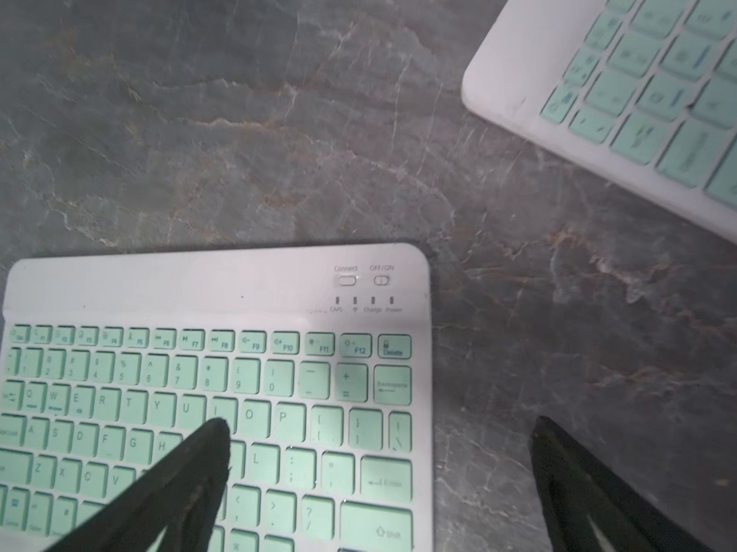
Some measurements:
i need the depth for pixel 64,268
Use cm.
19.2 cm.

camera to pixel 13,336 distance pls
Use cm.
About 19.5 cm.

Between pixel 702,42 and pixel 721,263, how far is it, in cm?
I get 8.3 cm.

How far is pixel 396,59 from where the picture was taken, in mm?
The camera is 154 mm from pixel 396,59.

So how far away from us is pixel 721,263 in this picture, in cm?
Roughly 11.2 cm.

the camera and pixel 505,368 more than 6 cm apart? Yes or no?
Yes

